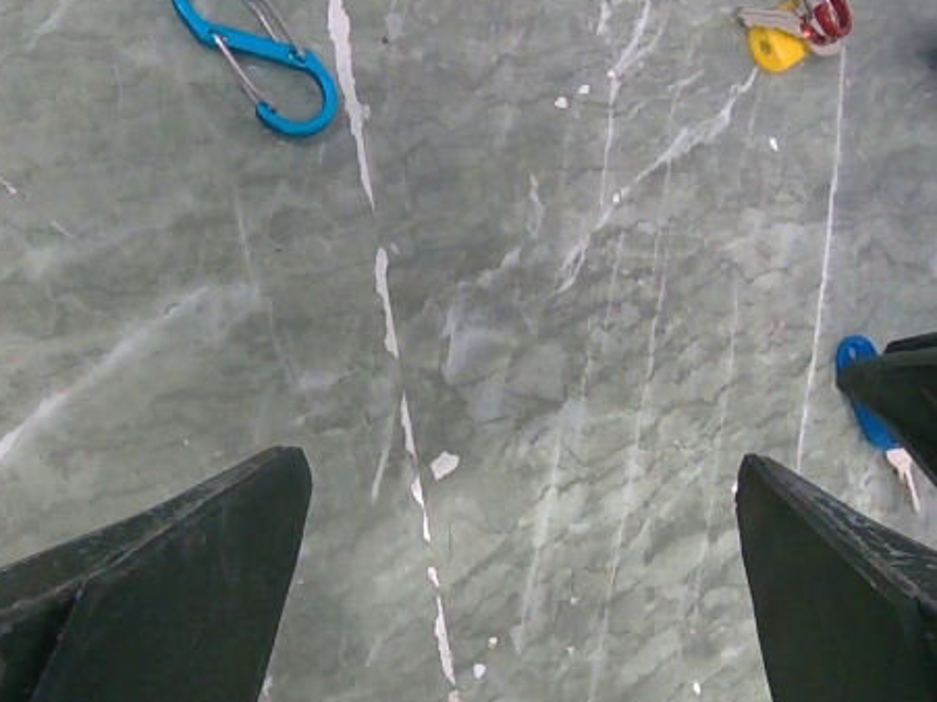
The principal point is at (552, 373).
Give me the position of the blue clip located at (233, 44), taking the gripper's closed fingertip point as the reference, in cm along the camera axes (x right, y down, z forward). (-8.3, -10.3, 5.9)
